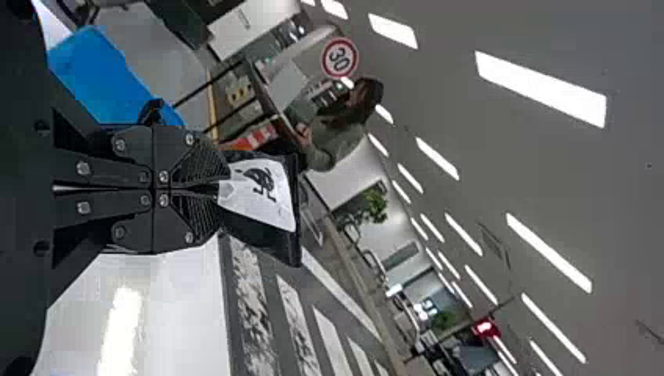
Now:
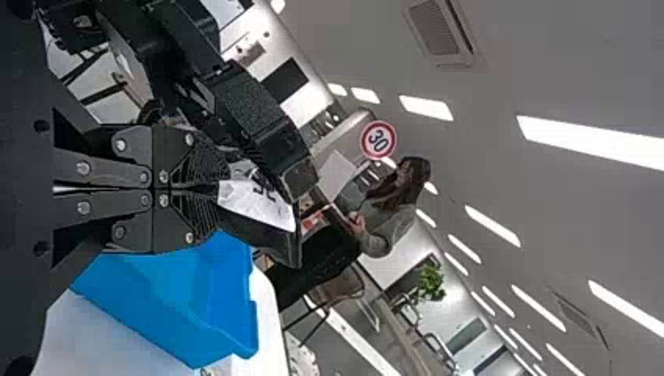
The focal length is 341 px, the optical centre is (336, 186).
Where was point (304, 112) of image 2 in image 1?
[266, 17]
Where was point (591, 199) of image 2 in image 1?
[524, 142]
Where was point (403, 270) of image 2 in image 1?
[351, 193]
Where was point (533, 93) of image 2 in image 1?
[494, 30]
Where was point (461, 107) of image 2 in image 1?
[426, 36]
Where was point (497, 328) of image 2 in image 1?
[427, 250]
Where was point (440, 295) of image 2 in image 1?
[382, 218]
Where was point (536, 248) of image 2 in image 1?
[471, 182]
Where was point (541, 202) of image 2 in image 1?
[482, 141]
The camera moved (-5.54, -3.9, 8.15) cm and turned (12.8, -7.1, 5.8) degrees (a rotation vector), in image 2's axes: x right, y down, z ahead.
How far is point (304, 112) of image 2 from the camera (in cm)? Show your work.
Same point in image 1: (266, 17)
Lens distortion: small
With the camera's turn undone = (266, 17) rotated by (-12.8, 7.1, -5.8) degrees = (301, 111)
Disparity in x = 301 − 304 = -3 px, too small to triangulate
Depth by eye ≈ 716.1 cm
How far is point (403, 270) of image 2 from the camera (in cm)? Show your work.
Same point in image 1: (351, 193)
Lens distortion: small
With the camera's turn undone = (351, 193) rotated by (-12.8, 7.1, -5.8) degrees = (400, 268)
Disparity in x = 400 − 403 = -3 px, too small to triangulate
Depth by eye ≈ 732.0 cm
